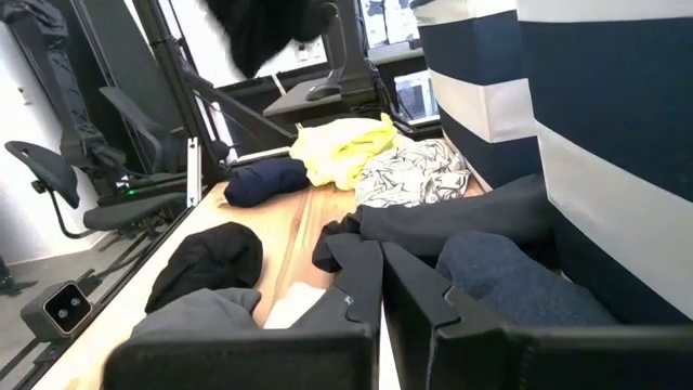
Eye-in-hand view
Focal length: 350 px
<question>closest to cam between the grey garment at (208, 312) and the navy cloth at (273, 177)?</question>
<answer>The grey garment</answer>
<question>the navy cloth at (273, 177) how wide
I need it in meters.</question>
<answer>Around 0.069 m</answer>
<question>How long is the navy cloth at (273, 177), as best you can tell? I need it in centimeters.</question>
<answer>Around 14.8 cm</answer>
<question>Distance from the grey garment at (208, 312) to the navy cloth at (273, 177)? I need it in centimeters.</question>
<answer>Around 35.1 cm</answer>
